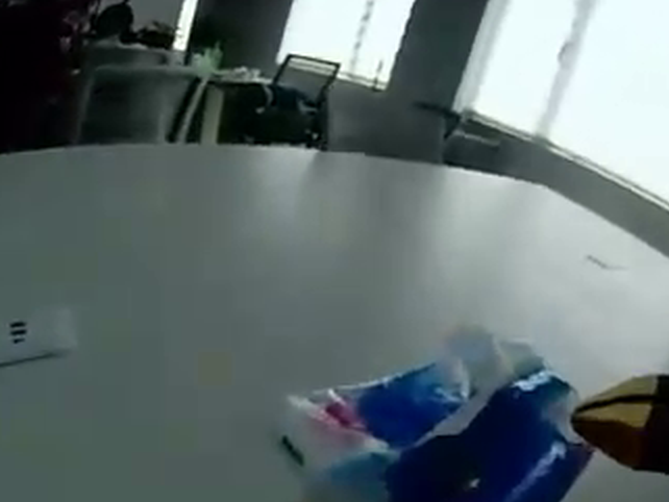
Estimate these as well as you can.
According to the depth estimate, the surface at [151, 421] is 0.23 m from the camera.
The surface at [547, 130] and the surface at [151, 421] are 2.26 m apart.
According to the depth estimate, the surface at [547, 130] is 2.02 m from the camera.
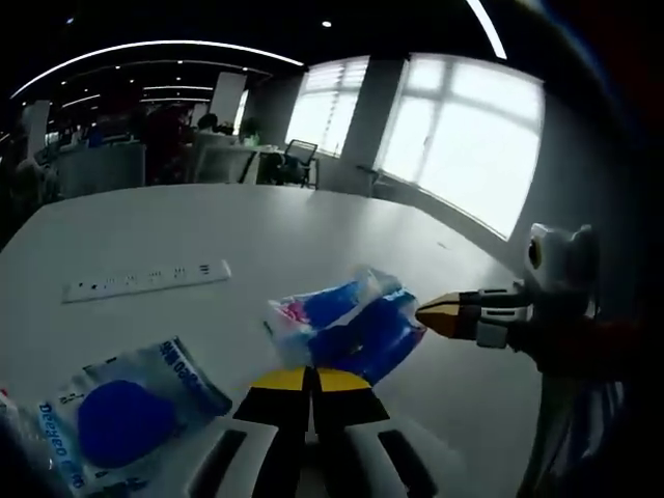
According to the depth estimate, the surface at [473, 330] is 0.16 m from the camera.
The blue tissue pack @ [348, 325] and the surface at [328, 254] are 0.31 m apart.
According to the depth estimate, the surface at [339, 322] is 0.15 m from the camera.
